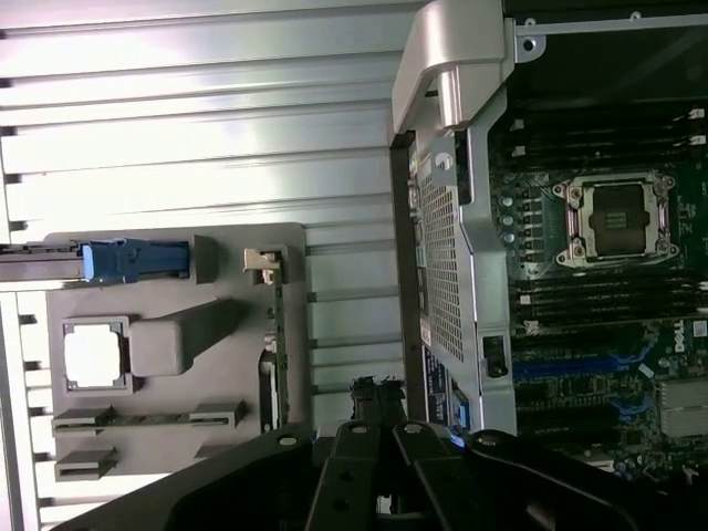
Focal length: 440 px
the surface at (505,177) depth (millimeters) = 348
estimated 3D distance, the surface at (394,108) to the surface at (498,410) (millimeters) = 210
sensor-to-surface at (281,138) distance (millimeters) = 365
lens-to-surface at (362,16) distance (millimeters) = 361
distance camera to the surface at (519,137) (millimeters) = 343
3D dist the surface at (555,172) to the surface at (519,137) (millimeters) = 42
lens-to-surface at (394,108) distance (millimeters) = 306
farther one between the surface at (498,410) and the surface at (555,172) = surface at (555,172)
